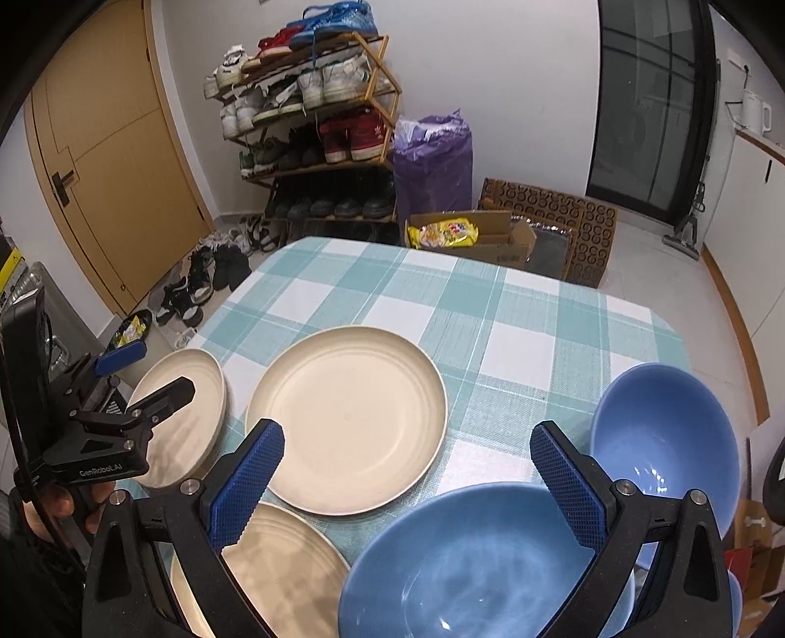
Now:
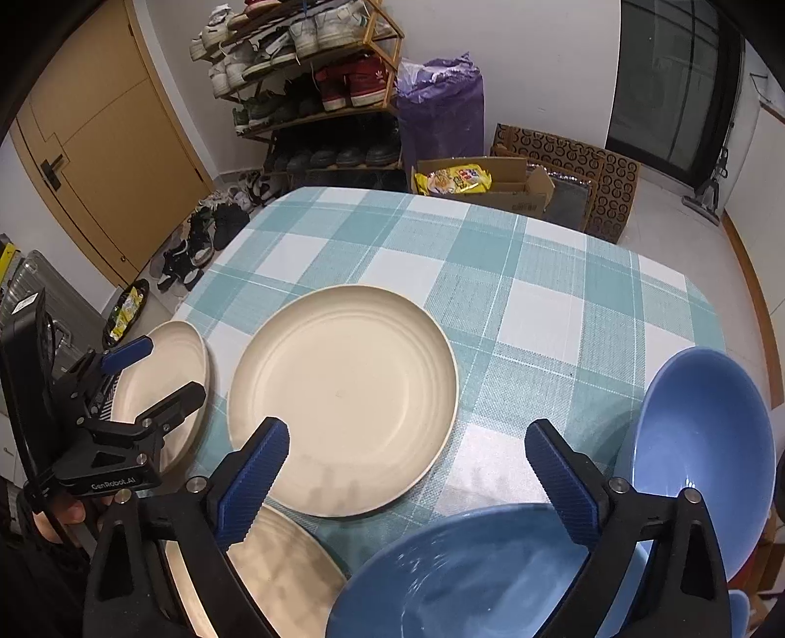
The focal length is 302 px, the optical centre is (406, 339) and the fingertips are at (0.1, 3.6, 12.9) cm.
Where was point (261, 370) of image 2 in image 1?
[275, 397]
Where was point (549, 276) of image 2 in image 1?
[525, 318]
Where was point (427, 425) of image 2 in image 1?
[421, 441]
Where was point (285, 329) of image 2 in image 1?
[297, 362]
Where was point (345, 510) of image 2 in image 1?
[348, 509]
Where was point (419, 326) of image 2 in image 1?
[414, 360]
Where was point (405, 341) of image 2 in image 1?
[402, 373]
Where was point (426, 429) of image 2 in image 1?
[420, 445]
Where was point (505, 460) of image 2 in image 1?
[488, 469]
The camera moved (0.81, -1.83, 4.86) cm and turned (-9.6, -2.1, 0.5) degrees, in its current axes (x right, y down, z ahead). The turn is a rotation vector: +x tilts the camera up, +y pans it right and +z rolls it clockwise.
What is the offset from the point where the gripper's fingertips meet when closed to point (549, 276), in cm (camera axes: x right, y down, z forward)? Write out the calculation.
Same point in image 1: (525, 318)
Lens distortion: too large to triangulate
Depth ≈ 27.8 cm
Right of the camera ≈ 14.5 cm
Down from the camera ≈ -6.5 cm
From the fingertips = (right, down, depth) − fingertips = (14.5, -6.5, 27.8) − (0.1, 3.6, 12.9) = (14.4, -10.1, 14.9) cm
Between the fingers? no
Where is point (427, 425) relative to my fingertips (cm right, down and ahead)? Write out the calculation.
Same point in image 1: (421, 441)
Lens distortion: small
Corrected for the turn = (421, 441) rotated by (9.6, 2.1, -0.5) degrees = (432, 387)
Shift in y = 387 − 425 = -38 px
Pixels from centre = 387 − 339 = 48 px
Depth = (focal length × move down − pixels from centre × move ahead) / shift = (302 × (-1.83) − 48 × 4.86) / (-38) = (-552.66 − 233.28) / (-38) = -785.94 / (-38) = 20.7 cm
Right of the camera ≈ 1.5 cm
Down from the camera ≈ 6.1 cm
From the fingertips = (right, down, depth) − fingertips = (1.5, 6.1, 20.7) − (0.1, 3.6, 12.9) = (1.4, 2.5, 7.8) cm
Between the fingers? no
